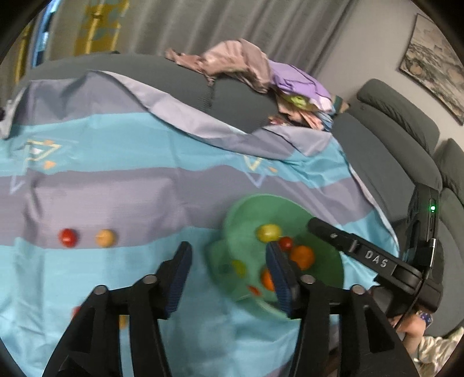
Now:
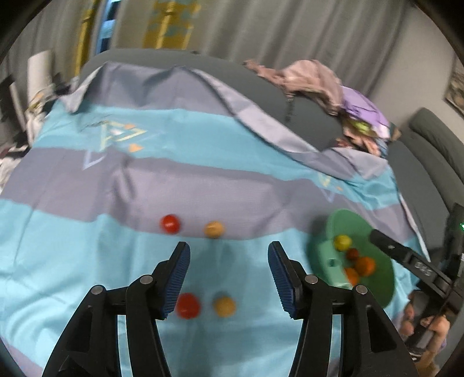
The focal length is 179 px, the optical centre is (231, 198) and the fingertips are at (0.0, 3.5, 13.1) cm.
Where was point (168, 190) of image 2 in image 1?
[69, 203]
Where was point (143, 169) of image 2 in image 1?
[49, 185]
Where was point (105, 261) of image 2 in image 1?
[22, 280]
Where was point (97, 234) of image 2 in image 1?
[14, 256]
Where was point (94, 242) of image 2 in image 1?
[14, 265]
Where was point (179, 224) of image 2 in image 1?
[76, 237]
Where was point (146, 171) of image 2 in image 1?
[50, 187]
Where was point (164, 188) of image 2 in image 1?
[65, 202]
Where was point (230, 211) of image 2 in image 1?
[124, 215]
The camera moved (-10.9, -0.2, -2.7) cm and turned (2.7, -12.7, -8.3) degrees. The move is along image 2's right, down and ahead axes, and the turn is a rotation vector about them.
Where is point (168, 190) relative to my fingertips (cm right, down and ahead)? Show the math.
Same point in image 1: (69, 203)
Lens distortion: too large to triangulate
Estimated depth ≈ 27.0 cm
Right of the camera ≈ -9.9 cm
Down from the camera ≈ -1.3 cm
From the fingertips = (right, down, depth) − fingertips = (-9.9, -1.3, 27.0) − (0.0, 3.5, 13.1) = (-9.9, -4.8, 13.9) cm
Is that point where the fingertips would close? no
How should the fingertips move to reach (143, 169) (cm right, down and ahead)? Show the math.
Same point in image 1: (49, 185)
Lens distortion: too large to triangulate
Estimated depth ≈ 26.8 cm
Right of the camera ≈ -14.4 cm
Down from the camera ≈ -4.9 cm
From the fingertips = (right, down, depth) − fingertips = (-14.4, -4.9, 26.8) − (0.0, 3.5, 13.1) = (-14.4, -8.4, 13.7) cm
Is that point where the fingertips would close? no
